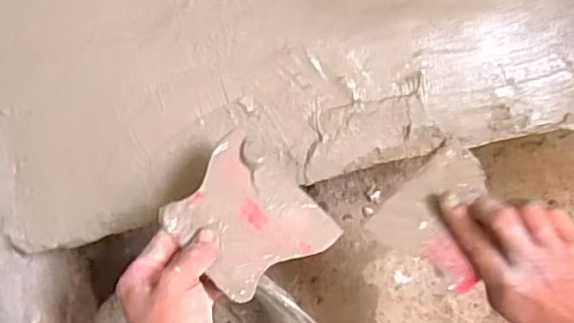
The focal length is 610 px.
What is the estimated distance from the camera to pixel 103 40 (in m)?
0.560

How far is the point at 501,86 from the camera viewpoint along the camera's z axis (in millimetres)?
590

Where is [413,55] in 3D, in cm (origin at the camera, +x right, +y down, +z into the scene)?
(11.6, -9.7, 58.3)

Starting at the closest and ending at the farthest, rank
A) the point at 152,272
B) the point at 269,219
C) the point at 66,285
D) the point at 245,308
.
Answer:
1. the point at 152,272
2. the point at 269,219
3. the point at 66,285
4. the point at 245,308

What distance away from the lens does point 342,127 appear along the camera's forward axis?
1.917 feet

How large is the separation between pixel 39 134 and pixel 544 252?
46.1 cm

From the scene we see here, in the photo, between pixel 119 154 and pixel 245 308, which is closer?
pixel 119 154

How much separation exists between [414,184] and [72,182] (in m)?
0.322

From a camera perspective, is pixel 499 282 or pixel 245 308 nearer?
pixel 499 282

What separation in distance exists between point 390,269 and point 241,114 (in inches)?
14.19

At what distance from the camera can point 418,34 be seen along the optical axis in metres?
0.582

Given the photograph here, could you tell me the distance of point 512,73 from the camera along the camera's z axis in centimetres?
59.0

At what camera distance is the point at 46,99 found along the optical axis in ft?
1.835

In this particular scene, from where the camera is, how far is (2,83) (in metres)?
0.553

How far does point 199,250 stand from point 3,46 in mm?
280

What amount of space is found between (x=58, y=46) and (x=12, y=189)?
5.60 inches

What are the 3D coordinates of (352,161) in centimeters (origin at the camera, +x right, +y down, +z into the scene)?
(6.2, 0.1, 59.1)

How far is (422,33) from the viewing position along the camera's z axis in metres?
0.582

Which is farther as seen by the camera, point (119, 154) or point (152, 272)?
point (119, 154)

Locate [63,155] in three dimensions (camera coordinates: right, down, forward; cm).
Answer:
(-21.2, -0.6, 56.3)

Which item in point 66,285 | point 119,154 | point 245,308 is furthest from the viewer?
point 245,308

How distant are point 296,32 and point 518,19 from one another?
0.667ft

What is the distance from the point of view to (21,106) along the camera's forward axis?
0.557 meters
